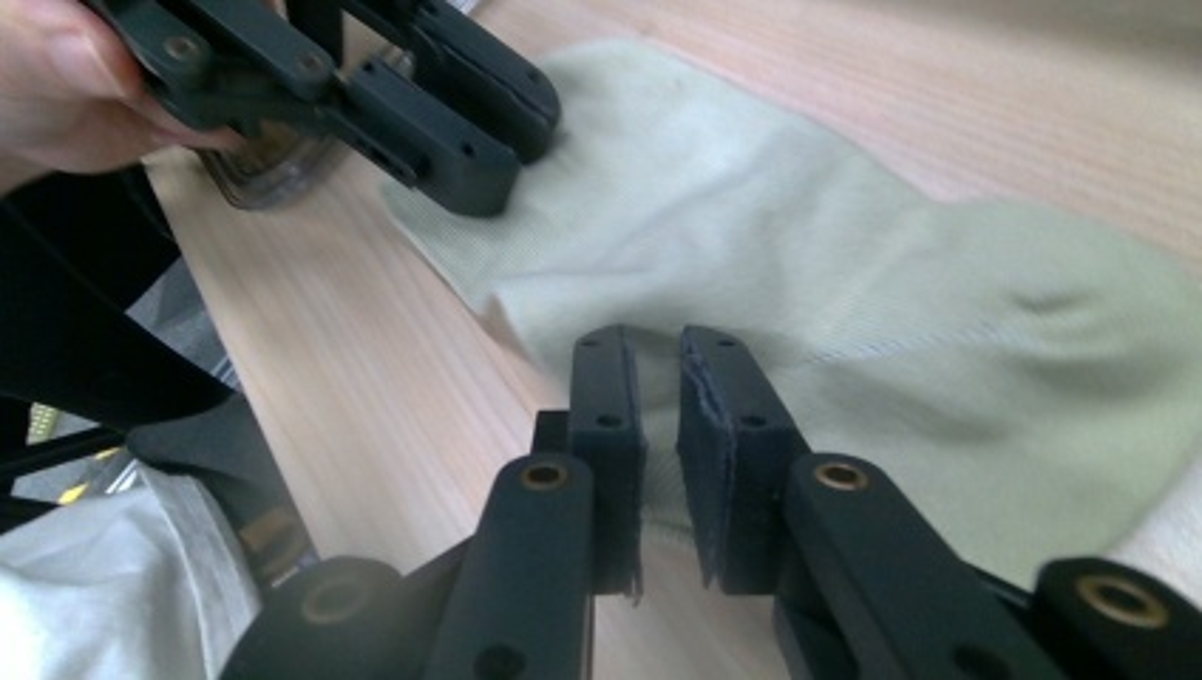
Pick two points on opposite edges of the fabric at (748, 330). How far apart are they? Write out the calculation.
Real size ≈ 17.6 cm
Edge pixels: (386, 188), (1162, 493)
Size in the image = √((1162 − 386)² + (493 − 188)²) = 834 px
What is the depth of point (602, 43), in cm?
16.7
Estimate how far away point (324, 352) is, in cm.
17.0
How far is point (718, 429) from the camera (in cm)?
7.5
